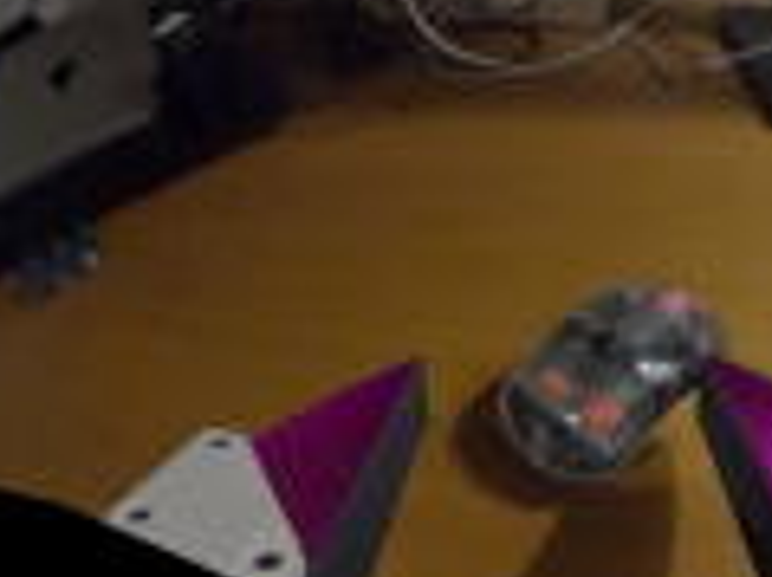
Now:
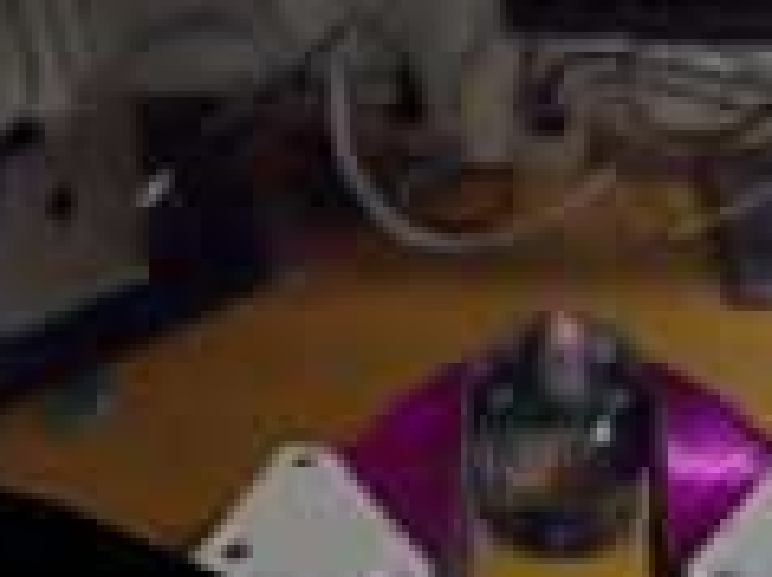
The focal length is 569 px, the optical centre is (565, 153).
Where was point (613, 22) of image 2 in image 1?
out of view
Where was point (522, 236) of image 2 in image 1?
[550, 73]
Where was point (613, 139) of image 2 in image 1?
[631, 0]
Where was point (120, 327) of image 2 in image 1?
[116, 173]
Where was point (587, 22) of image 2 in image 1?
out of view
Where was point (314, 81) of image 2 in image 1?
out of view
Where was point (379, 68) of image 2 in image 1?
out of view
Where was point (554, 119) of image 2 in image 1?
out of view
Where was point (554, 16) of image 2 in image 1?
out of view
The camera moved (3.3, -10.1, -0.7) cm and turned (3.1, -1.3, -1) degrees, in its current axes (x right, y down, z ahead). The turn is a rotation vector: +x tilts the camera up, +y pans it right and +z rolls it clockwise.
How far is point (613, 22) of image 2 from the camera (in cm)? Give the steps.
In image 1: out of view, so can't triangulate
Depth: about 29.3 cm
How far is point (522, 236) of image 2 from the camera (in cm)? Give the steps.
In image 1: (550, 73)
Lens distortion: small
Without the rotation = (550, 73) rotated by (-3.1, 1.3, 1) degrees = (564, 104)
Parallax in y = 104 - 236 = -132 px
Pixels from centre = 104 - 153 = -49 px
Depth = (focal length * move down - pixels from centre * move ahead) / parallax = (569 * (-10.1) - (-49) * (-0.7)) / (-132) = (-5746.9 - 34.3) / (-132) = -5781.2 / (-132) = 43.8 cm
